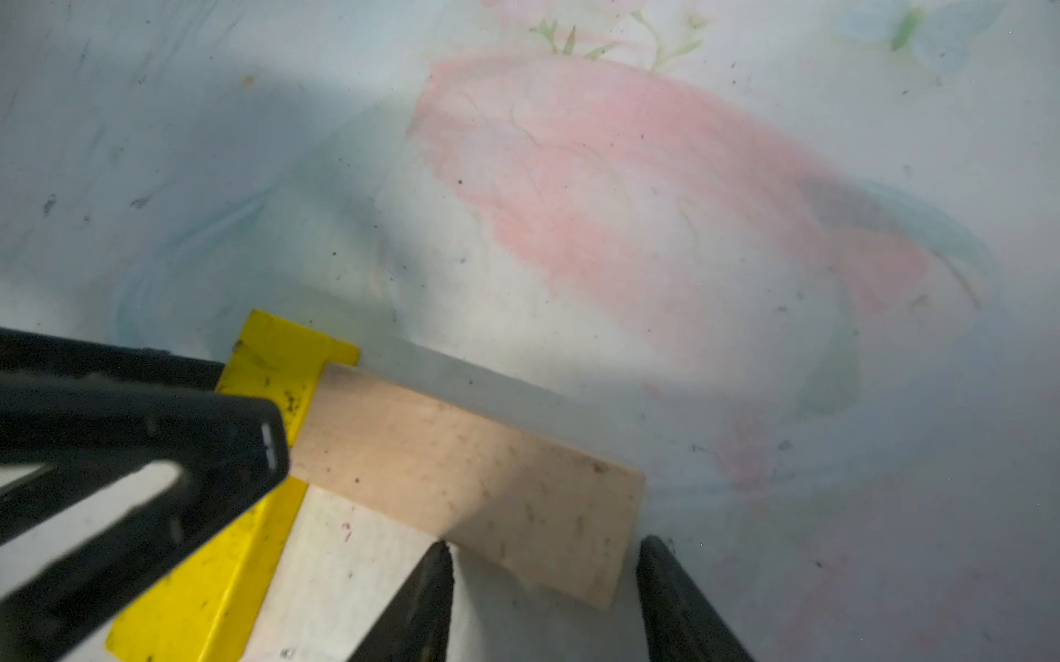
The distance of the yellow block at (x=189, y=622) from the tan plank at (x=539, y=504) is about 3.7 in.
Lengthwise, the tan plank at (x=539, y=504) comes in at around 3.5 in.
The distance from the camera to the tan plank at (x=539, y=504) is 3.5 in.
